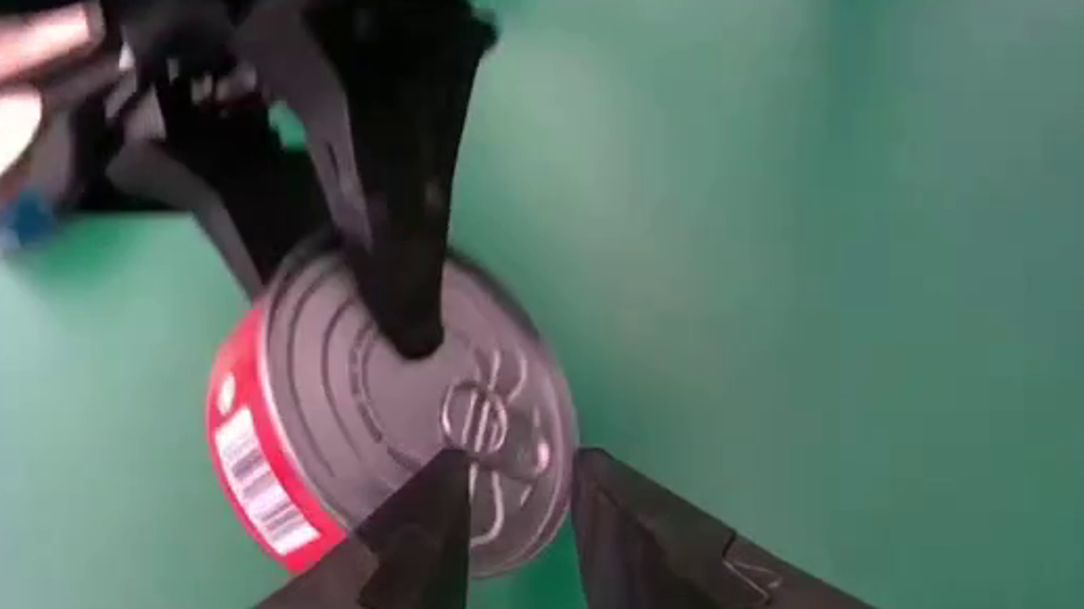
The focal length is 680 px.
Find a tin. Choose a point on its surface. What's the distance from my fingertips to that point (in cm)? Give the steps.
Where the fingertips would meet: pixel (522, 476), depth ~ 11.0 cm
Tin: pixel (331, 415), depth ~ 13.2 cm
Forward = object depth - fingertip depth = 13.2 - 11.0 = 2.2 cm
Right of the fingertips ~ -3.5 cm
Down from the fingertips ~ -0.8 cm
Distance = sqrt(forward**2 + right**2 + down**2) = sqrt(2.2**2 + (-3.5)**2 + (-0.8)**2) = 4.2 cm
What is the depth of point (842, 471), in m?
0.179
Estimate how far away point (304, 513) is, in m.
0.129
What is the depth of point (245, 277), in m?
0.175
